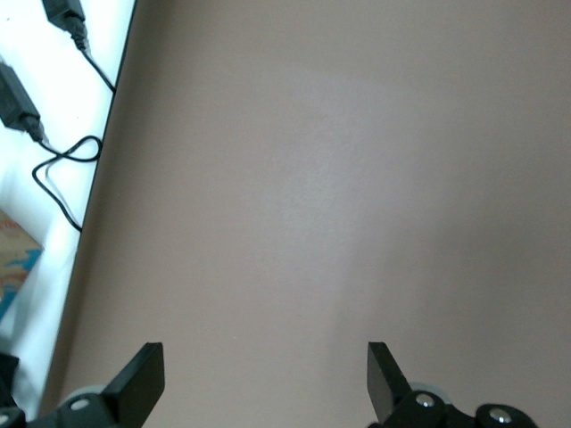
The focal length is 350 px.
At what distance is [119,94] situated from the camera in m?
0.518

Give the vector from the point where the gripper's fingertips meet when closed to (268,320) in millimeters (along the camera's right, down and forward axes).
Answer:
(-16, 76, 301)

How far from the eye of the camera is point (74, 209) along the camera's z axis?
535 mm

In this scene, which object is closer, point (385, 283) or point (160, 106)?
point (385, 283)

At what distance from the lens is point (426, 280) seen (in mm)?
421

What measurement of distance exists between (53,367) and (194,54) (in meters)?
0.532

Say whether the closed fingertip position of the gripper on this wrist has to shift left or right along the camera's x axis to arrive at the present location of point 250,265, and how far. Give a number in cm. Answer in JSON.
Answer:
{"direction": "left", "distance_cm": 4.1}

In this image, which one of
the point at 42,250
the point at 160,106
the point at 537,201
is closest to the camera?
the point at 537,201

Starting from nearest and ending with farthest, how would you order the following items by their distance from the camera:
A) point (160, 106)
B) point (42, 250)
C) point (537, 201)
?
point (537, 201), point (160, 106), point (42, 250)

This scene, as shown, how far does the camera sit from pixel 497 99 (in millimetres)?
404

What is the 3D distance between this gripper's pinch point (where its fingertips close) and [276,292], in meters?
0.301

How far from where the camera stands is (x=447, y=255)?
1.365ft

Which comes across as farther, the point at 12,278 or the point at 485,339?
the point at 12,278

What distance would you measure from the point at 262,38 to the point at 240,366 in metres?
0.449

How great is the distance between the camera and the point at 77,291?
0.534 metres

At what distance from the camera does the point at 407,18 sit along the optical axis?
1.402 ft

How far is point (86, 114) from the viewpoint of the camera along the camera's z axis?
53.0 cm

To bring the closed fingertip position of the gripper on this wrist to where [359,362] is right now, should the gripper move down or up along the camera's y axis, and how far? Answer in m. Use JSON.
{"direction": "down", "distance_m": 0.122}

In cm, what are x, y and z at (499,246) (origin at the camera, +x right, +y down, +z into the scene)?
(24.8, 3.4, 40.4)

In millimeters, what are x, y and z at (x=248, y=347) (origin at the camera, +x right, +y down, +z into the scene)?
(-54, 177, 472)

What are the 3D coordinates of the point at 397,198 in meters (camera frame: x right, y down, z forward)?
(0.136, -0.024, 0.429)

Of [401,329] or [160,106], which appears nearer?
[401,329]

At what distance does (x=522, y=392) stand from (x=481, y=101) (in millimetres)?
344

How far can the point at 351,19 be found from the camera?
0.442 meters

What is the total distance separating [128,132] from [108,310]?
27.1cm

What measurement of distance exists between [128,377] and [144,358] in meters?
0.013

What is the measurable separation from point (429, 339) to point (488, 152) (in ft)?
0.774
